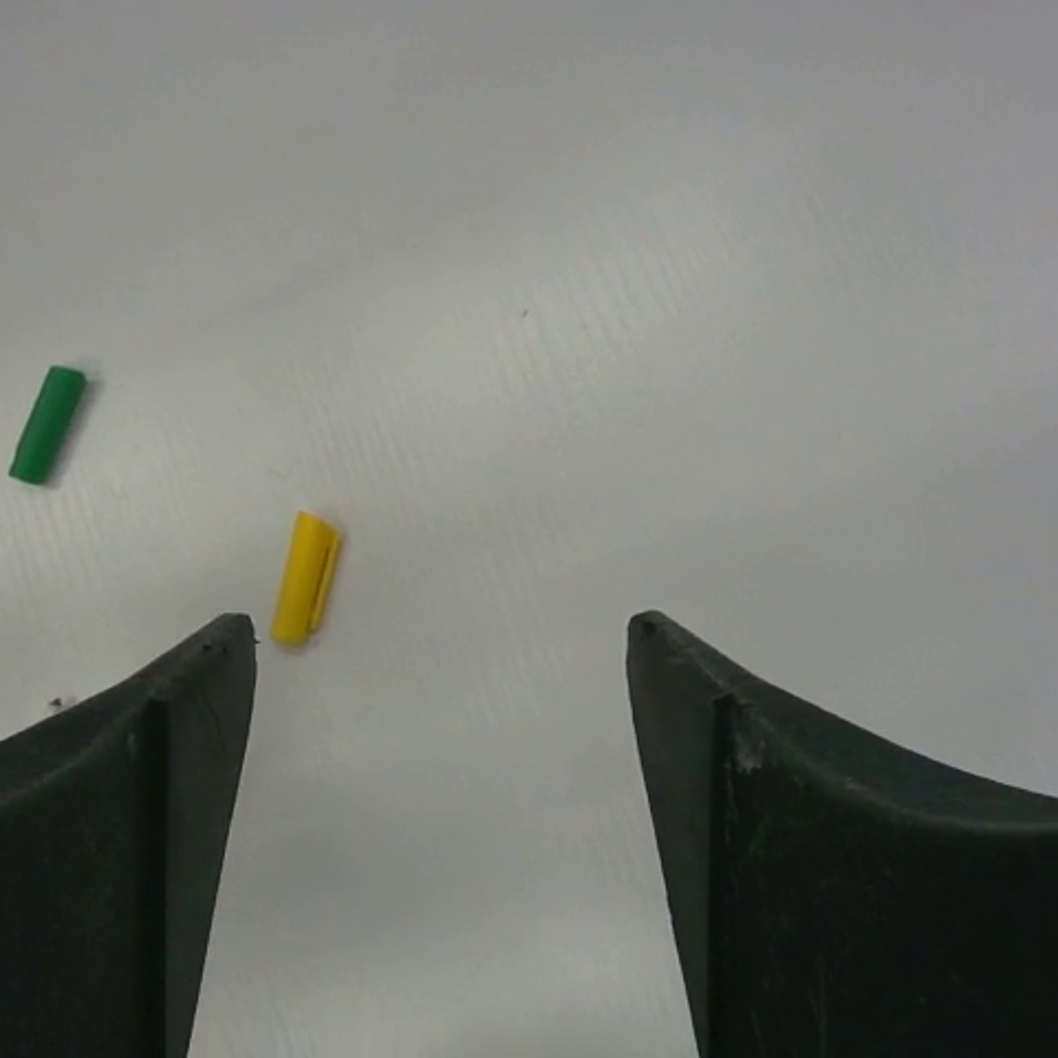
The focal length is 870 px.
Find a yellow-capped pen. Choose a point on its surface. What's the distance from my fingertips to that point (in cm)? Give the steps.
Where the fingertips would meet: at (440, 632), depth ≈ 15.0 cm
Yellow-capped pen: at (316, 538), depth ≈ 27.4 cm
Forward = object depth − fingertip depth = 27.4 − 15.0 = 12.4 cm
Right of the fingertips ≈ -4.0 cm
Down from the fingertips ≈ -1.6 cm
Distance = √(forward² + right² + down²) = √(12.4² + (-4.0)² + (-1.6)²) = 13.1 cm
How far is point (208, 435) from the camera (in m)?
0.292
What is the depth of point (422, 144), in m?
0.292
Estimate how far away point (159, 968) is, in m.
0.100
